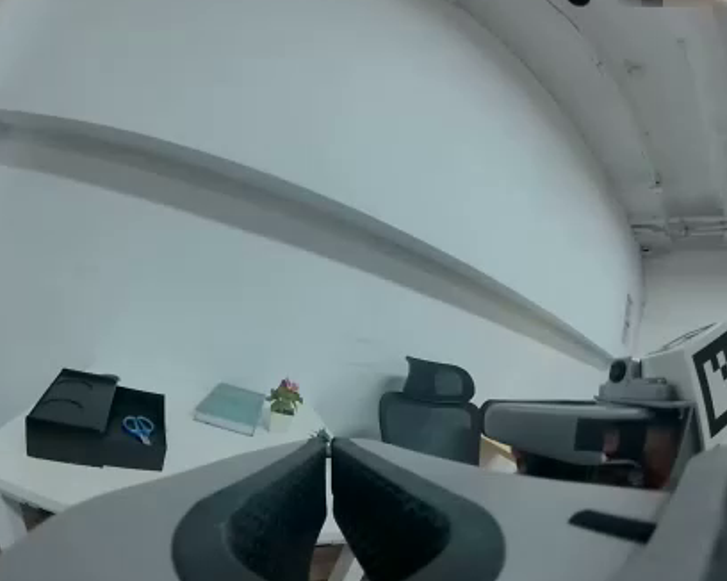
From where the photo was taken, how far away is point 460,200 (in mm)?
1063

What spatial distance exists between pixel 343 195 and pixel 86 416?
845mm

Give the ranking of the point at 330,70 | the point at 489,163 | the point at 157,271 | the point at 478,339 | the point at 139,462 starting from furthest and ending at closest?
1. the point at 478,339
2. the point at 489,163
3. the point at 330,70
4. the point at 157,271
5. the point at 139,462

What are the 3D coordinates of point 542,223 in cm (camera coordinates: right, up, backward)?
(100.0, 38.1, -137.9)

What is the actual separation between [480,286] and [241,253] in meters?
1.106

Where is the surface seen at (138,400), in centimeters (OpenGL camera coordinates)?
(-53.3, -25.7, -47.7)

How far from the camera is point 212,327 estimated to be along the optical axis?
78.4 cm

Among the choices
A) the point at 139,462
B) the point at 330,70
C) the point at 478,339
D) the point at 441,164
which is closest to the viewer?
the point at 139,462

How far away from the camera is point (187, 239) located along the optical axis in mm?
737

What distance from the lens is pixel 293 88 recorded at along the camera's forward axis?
740 millimetres

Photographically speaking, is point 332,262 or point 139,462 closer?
point 139,462

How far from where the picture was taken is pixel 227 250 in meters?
0.796

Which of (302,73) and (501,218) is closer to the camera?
(302,73)

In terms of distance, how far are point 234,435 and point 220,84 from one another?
1.000m

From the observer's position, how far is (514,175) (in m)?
1.262

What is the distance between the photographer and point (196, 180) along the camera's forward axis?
73.8cm

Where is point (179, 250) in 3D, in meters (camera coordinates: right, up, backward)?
(-0.572, 0.136, -0.726)

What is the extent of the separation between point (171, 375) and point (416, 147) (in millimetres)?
1185

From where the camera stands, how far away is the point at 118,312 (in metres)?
0.639

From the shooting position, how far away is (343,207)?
2.787ft

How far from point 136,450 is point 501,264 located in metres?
1.390

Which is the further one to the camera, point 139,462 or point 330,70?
point 330,70

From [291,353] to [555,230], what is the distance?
1.613 metres
